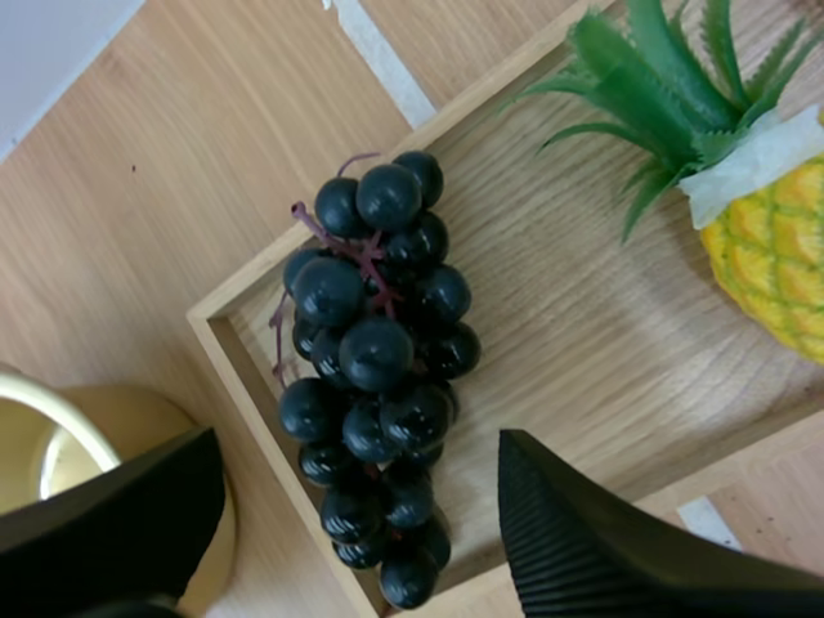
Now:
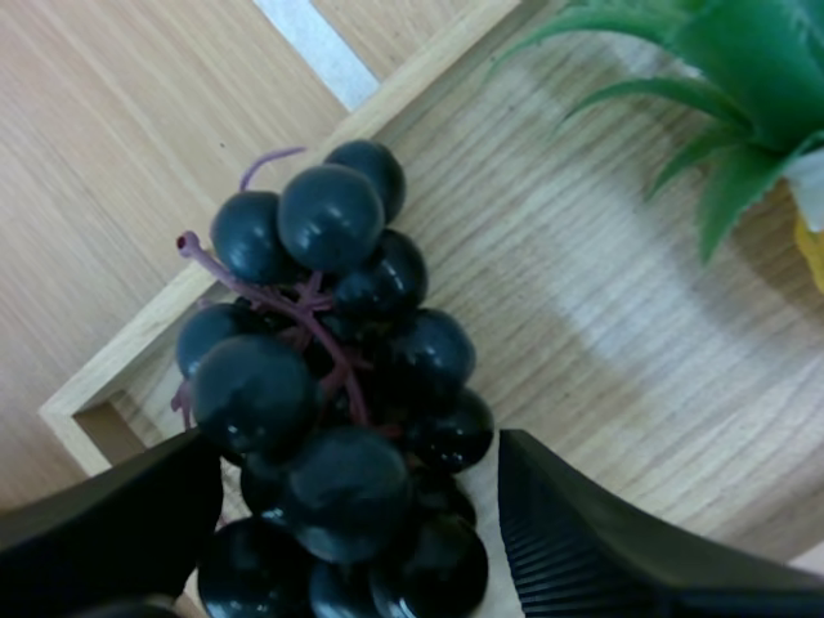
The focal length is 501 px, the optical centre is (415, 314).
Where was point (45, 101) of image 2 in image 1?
[214, 110]
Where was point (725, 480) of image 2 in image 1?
[657, 421]
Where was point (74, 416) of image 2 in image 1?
[207, 320]
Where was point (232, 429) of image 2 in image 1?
[315, 307]
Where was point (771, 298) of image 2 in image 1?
[701, 286]
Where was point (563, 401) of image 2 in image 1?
[541, 348]
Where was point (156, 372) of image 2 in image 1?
[261, 300]
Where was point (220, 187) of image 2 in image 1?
[320, 176]
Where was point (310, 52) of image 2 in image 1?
[393, 88]
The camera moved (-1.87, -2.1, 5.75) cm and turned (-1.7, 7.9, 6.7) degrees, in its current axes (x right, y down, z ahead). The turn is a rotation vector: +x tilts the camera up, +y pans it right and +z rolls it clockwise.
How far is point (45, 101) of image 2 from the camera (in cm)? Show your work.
In image 1: (214, 110)
Lens distortion: small
Without the rotation = (214, 110) rotated by (1.7, -7.9, -6.7) degrees = (99, 108)
Shift in x = 99 - 45 = 54 px
Pixels from centre = 99 - 415 = -316 px
Depth = (focal length * move right - pixels from centre * move ahead) / shift = (501 * (-1.87) - (-316) * 5.75) / 54 = (-936.87 - (-1817)) / 54 = 880.13 / 54 = 16.3 cm
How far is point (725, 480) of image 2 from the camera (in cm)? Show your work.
In image 1: (657, 421)
Lens distortion: small
Without the rotation = (657, 421) rotated by (1.7, -7.9, -6.7) degrees = (585, 377)
Shift in x = 585 - 725 = -140 px
Pixels from centre = 585 - 415 = 170 px
Depth = (focal length * move right - pixels from centre * move ahead) / shift = (501 * (-1.87) - 170 * 5.75) / (-140) = (-936.87 - 977.5) / (-140) = -1914.37 / (-140) = 13.7 cm
